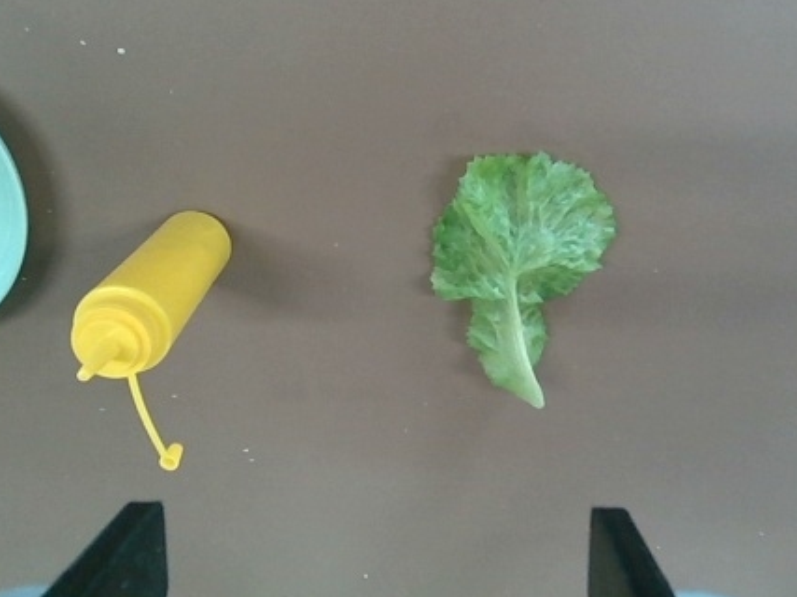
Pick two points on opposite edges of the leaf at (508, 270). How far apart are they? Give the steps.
Real span: about 14.0 cm
Endpoints: (474, 351), (555, 159)
Span in pixels = sqrt((555 - 474)^2 + (351 - 159)^2) = 208 px
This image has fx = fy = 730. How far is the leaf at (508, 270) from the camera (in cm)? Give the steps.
Depth = focal length * real span / span in pixels = 730 * 14.0 / 208 = 49.1 cm
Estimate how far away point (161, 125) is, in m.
0.453
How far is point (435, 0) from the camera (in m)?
0.431
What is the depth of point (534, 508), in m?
0.573
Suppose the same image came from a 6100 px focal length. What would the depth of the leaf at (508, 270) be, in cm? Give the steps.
Depth = focal length * real span / span in pixels = 6100 * 14.0 / 208 = 410.6 cm
